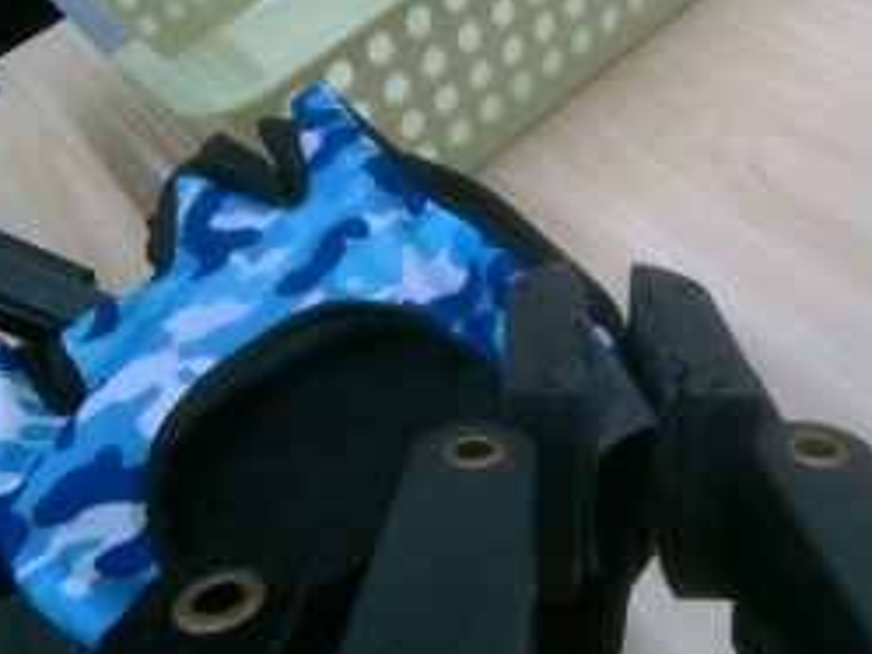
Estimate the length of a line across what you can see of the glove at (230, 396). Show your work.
Actual size ≈ 8.2 cm
Endpoints: (14, 574), (482, 190)
Size in pixels = √((482 − 14)² + (574 − 190)²) = 605 px
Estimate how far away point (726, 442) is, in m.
0.077
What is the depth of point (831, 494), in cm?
6.4
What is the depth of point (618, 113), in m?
0.285
